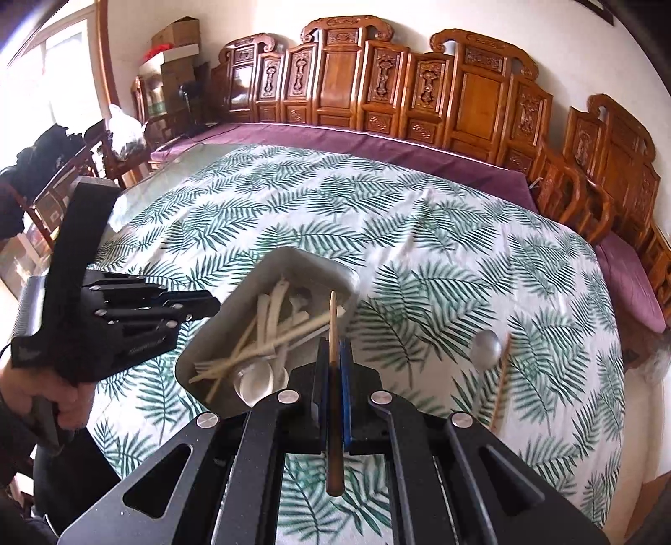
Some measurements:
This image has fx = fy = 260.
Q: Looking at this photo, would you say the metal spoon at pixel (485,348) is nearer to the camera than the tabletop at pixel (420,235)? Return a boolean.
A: true
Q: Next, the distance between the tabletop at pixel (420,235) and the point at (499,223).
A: 20.7 cm
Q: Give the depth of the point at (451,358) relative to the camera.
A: 27.4 cm
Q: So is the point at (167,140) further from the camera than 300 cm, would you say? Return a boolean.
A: false
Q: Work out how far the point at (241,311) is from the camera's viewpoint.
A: 29.6 cm
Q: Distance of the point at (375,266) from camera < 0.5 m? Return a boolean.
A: true
